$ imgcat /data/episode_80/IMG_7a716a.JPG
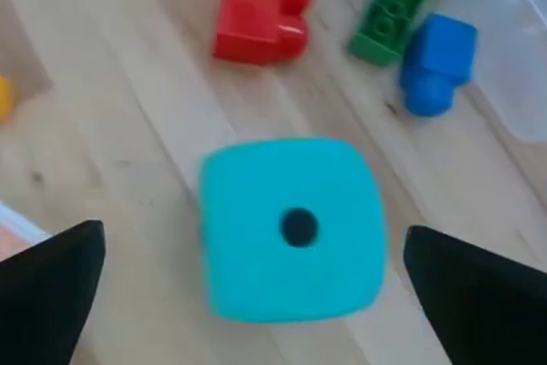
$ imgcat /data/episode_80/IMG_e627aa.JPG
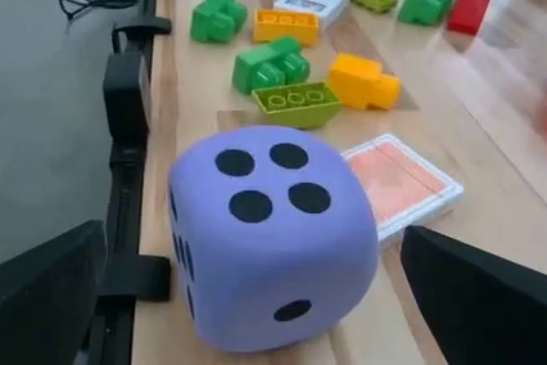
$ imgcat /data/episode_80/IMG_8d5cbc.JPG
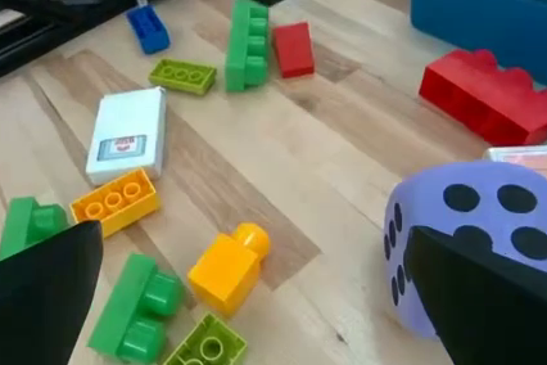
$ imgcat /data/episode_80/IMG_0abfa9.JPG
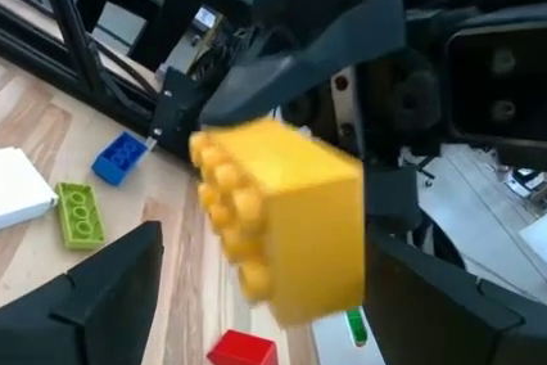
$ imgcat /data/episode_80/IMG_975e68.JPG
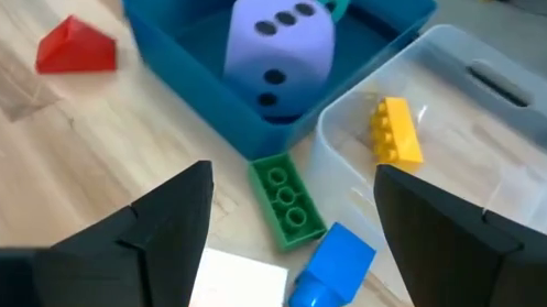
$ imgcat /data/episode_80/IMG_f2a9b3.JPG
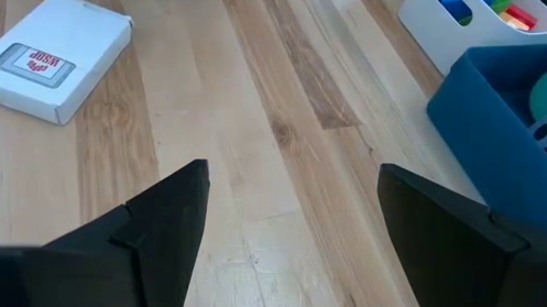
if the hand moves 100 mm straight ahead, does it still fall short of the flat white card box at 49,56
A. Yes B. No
A
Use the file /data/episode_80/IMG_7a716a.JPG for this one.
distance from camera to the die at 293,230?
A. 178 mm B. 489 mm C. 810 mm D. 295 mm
A
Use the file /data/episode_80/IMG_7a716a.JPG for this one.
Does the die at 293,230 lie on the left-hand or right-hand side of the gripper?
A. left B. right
B
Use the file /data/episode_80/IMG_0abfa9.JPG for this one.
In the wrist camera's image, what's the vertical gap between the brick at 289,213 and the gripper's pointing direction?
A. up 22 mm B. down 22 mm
A
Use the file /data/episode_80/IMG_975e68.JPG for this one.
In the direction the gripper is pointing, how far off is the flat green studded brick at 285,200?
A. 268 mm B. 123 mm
B
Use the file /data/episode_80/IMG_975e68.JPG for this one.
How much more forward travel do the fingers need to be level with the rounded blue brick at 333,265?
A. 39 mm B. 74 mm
B
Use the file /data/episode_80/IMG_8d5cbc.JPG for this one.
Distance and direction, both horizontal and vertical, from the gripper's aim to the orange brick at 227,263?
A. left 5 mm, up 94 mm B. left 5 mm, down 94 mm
B
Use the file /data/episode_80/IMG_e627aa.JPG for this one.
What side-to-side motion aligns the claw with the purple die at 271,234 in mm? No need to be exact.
right 9 mm
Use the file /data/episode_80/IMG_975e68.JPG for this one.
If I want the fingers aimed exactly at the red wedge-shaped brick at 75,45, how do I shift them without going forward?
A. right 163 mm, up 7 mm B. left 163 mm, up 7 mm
B
